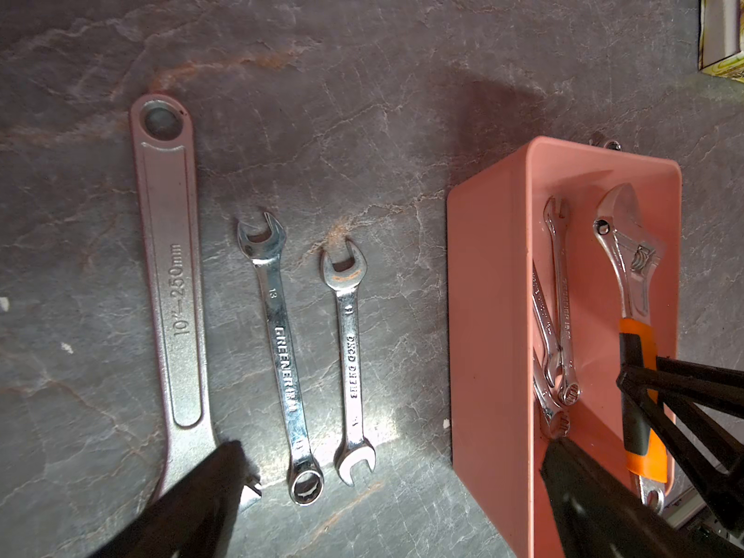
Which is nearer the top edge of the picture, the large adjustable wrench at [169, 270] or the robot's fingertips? The large adjustable wrench at [169, 270].
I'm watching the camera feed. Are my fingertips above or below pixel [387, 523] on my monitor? Above.
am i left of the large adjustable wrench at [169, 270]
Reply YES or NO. NO.
